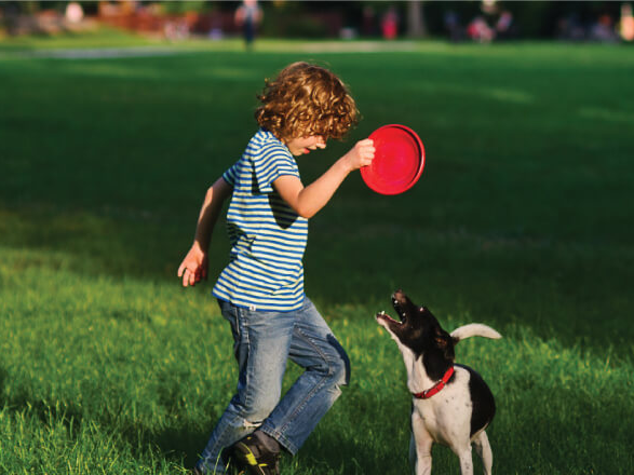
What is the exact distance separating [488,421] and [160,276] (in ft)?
15.3

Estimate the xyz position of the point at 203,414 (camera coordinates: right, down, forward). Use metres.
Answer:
(-0.54, 0.84, 4.86)

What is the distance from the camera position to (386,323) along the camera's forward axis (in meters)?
3.48

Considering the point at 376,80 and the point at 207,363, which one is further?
the point at 376,80

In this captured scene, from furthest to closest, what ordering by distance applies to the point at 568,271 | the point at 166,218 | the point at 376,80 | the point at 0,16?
the point at 0,16
the point at 376,80
the point at 166,218
the point at 568,271

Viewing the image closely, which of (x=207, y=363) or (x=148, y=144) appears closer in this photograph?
(x=207, y=363)

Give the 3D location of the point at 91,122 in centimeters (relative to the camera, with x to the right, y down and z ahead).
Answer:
(-423, -216, 1921)

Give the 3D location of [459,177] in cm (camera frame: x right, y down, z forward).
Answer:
(193, -81, 1380)

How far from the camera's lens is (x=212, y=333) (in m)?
6.25

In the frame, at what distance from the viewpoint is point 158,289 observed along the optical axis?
7461mm

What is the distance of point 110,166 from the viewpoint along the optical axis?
14487mm

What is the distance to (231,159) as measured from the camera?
49.7ft

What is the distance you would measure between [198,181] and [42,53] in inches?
1291

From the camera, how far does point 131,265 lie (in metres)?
8.39

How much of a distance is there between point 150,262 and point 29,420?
388cm

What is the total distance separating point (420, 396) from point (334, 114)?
3.44 ft

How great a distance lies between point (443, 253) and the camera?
898 cm

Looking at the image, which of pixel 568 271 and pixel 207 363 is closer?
pixel 207 363

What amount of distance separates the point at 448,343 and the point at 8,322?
12.1 ft

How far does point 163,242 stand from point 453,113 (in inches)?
516

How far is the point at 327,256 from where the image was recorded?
8797mm

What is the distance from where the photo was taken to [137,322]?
6.45 metres

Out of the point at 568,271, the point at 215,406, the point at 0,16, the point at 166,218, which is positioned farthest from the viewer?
the point at 0,16
